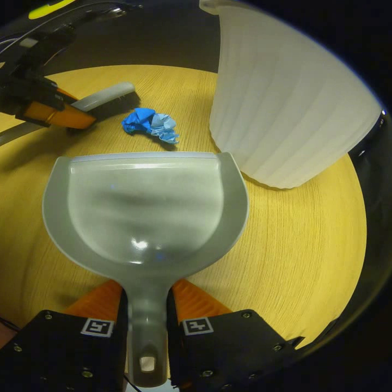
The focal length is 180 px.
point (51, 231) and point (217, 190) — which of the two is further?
point (217, 190)

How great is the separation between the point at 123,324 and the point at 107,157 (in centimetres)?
17.6

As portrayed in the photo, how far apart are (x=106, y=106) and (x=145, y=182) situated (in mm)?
222

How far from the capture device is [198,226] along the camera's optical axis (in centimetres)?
17.2

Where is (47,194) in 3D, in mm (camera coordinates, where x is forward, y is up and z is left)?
(119, 5, 129)

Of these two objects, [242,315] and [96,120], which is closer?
[242,315]

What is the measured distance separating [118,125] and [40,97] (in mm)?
139

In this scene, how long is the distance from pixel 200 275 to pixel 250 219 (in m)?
0.095

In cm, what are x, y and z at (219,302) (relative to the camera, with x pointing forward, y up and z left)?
(9.6, -7.4, -2.1)

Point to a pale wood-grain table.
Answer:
(302, 256)

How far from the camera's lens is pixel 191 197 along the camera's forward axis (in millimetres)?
183

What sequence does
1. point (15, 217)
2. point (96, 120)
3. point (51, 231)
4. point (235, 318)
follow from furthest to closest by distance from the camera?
point (96, 120)
point (15, 217)
point (51, 231)
point (235, 318)

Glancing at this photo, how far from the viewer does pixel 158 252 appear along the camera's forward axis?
0.501 feet

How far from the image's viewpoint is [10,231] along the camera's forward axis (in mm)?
135

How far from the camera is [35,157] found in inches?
7.52

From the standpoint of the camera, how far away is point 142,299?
0.097 m

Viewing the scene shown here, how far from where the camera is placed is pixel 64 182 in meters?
0.148

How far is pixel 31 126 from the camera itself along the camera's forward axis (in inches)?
6.18
